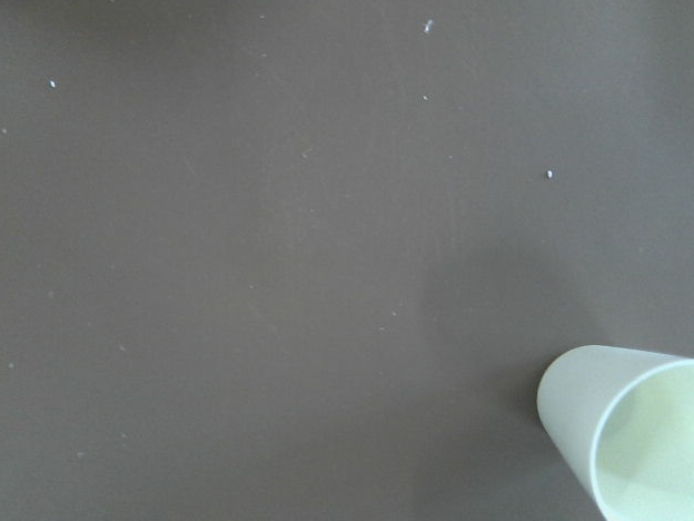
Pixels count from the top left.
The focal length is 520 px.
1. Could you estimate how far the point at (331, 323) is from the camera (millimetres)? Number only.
261
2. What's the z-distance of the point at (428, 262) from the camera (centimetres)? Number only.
26.1
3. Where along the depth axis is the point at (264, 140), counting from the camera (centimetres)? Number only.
25.7
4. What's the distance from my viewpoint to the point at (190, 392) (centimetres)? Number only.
26.0
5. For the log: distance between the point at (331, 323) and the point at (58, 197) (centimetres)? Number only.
14.9
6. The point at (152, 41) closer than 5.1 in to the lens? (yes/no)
No.
